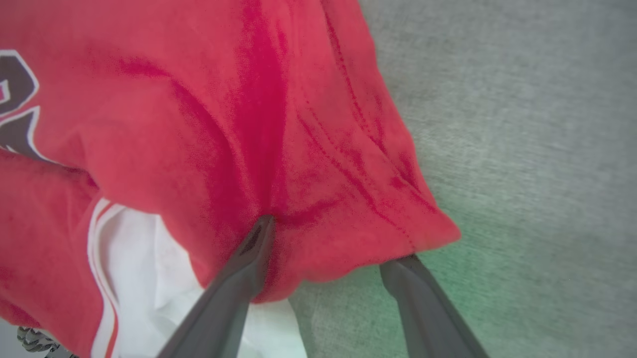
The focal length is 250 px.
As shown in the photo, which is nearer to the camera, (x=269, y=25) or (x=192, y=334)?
(x=192, y=334)

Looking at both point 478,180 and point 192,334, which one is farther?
point 478,180

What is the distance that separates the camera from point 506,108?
97 millimetres

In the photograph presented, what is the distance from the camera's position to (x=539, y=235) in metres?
0.096

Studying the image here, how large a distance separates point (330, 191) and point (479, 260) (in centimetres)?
6.9

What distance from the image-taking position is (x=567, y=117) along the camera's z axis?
0.306ft

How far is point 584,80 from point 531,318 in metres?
0.100

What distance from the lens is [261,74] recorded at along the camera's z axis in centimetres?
9.3

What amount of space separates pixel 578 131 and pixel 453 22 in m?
0.066

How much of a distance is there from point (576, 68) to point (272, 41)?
12.1cm

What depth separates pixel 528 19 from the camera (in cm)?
9.5

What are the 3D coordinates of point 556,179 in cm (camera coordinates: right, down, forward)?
(9.5, 0.0, 9.4)

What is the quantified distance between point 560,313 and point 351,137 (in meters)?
0.112

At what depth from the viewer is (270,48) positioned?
9.2 centimetres

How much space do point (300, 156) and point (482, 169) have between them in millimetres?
74

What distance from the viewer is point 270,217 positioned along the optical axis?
96 millimetres

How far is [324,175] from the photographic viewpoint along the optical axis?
0.307 ft

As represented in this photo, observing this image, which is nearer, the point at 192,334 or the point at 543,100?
the point at 192,334

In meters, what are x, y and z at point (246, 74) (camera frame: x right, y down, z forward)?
(-0.027, -0.039, 0.093)

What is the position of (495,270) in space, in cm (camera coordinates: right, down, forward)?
(7.3, 3.8, 9.9)

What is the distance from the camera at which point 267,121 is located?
0.095 m
